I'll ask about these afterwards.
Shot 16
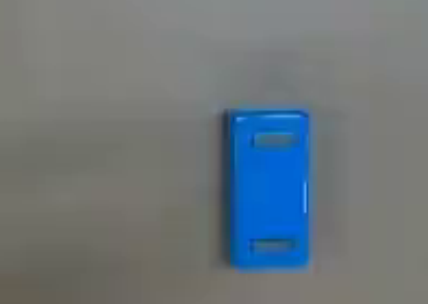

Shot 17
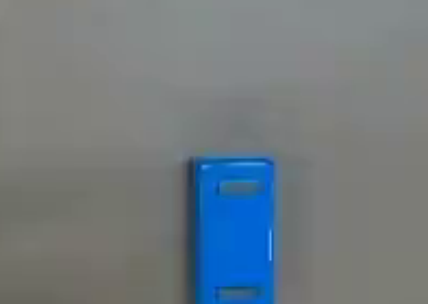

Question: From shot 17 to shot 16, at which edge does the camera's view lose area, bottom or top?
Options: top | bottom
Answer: top

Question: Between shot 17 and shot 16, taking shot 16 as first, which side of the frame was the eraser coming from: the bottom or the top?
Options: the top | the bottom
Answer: the top

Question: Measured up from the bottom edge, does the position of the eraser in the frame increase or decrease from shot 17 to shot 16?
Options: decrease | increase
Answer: increase

